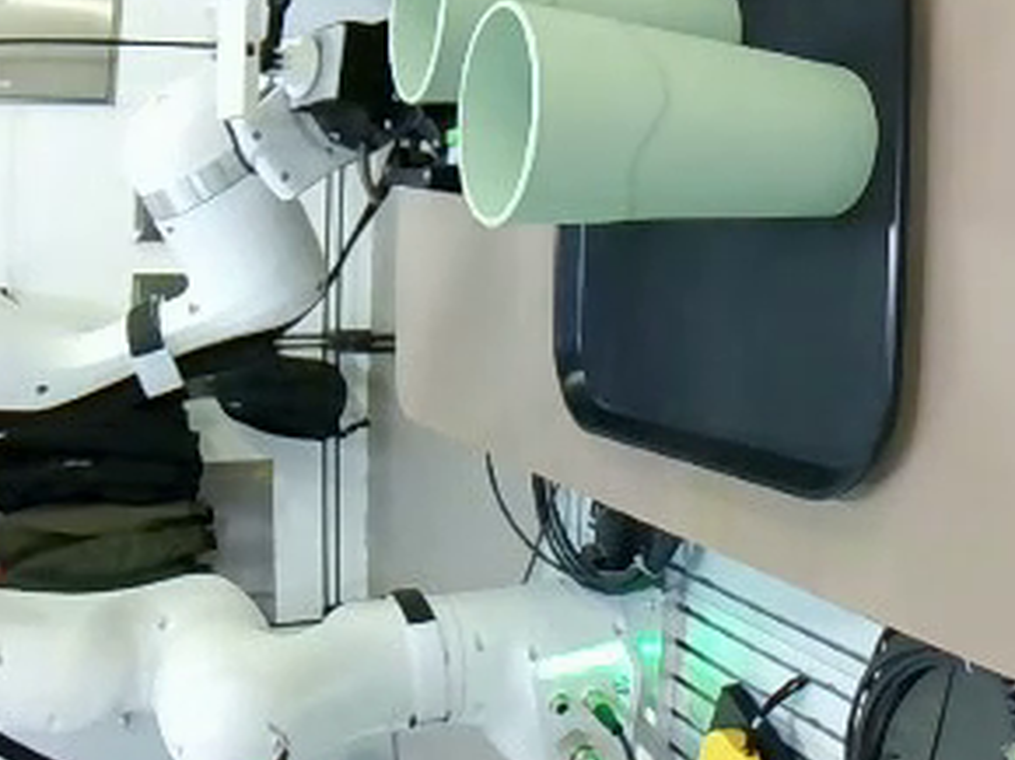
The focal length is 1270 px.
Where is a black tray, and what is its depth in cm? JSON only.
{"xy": [722, 344], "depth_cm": 63.8}
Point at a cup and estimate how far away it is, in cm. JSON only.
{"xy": [596, 120], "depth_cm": 44.8}
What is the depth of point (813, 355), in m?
0.565
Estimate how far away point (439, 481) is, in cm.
383.5
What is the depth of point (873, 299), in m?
0.521
